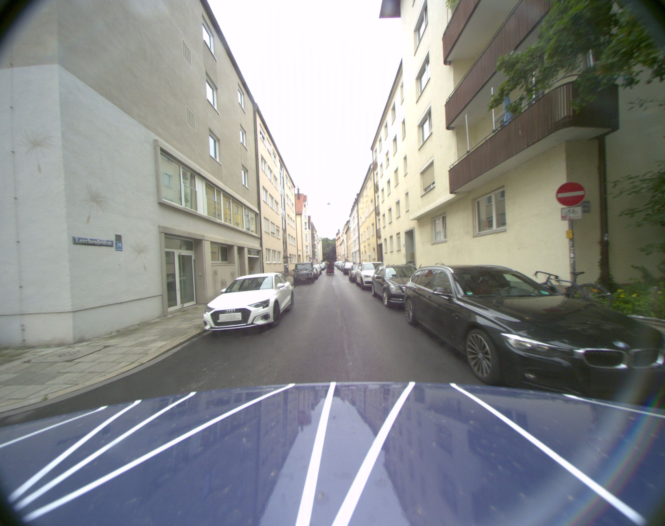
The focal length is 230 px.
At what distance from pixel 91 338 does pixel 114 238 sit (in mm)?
2569

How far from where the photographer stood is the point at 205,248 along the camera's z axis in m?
10.5

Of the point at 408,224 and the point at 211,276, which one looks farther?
the point at 408,224

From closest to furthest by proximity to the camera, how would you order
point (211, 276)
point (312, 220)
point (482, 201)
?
point (482, 201) → point (211, 276) → point (312, 220)

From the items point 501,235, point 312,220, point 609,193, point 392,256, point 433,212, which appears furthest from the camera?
point 312,220

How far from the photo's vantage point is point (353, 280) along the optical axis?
18911 millimetres

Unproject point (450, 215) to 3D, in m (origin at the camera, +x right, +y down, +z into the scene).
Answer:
(5.75, -2.43, 11.47)

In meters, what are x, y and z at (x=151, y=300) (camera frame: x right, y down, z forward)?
(-5.80, 1.10, 7.43)

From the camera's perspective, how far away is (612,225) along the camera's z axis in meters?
5.78

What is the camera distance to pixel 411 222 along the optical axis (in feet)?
56.1

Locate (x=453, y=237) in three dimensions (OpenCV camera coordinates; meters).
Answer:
(5.79, -1.36, 11.27)

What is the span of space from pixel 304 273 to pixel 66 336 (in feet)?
51.6

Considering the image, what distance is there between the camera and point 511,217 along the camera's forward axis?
25.1 ft

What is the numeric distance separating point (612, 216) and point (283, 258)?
25188mm

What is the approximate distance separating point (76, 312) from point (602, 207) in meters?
12.7

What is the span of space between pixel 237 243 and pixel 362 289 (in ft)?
26.5

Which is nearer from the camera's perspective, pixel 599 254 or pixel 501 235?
pixel 599 254

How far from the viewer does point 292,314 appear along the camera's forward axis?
28.0ft

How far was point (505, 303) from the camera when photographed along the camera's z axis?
4116mm

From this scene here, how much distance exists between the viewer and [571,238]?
557 cm

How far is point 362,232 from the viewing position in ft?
141

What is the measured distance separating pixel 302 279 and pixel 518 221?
1570 cm

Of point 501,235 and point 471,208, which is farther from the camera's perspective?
point 471,208
